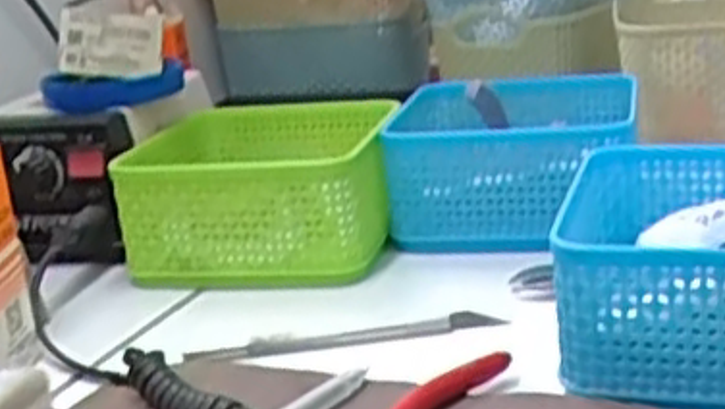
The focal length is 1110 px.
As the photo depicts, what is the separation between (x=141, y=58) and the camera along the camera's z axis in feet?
1.978

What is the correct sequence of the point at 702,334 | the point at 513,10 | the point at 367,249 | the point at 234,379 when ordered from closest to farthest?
1. the point at 702,334
2. the point at 234,379
3. the point at 367,249
4. the point at 513,10

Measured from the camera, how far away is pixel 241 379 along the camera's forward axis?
463 mm

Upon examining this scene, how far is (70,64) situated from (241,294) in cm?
15.8

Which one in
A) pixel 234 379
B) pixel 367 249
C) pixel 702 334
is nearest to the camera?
pixel 702 334

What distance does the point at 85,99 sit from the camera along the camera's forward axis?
0.613 m

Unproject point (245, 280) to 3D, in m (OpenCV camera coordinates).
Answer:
(-0.057, 0.037, 0.551)

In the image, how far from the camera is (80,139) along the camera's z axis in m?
0.581

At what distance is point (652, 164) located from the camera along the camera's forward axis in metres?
0.491

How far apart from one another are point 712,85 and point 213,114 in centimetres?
30.3

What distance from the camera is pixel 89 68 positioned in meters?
0.596

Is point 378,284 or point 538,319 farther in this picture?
point 378,284

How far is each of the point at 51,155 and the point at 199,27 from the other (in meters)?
0.289

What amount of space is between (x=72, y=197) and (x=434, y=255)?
0.193 meters

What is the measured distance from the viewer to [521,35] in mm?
740

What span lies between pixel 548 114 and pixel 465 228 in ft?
0.388

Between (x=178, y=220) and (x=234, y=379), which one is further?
(x=178, y=220)

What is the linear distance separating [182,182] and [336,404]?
0.549 feet

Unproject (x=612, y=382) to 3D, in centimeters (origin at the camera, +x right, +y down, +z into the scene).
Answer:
(8.9, 6.4, 39.5)

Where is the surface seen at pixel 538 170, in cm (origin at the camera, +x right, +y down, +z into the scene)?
(8.7, -1.7, 54.4)

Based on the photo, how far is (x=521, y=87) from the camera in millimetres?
646

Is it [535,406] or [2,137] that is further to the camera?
[2,137]

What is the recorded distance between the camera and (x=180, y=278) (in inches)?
21.95
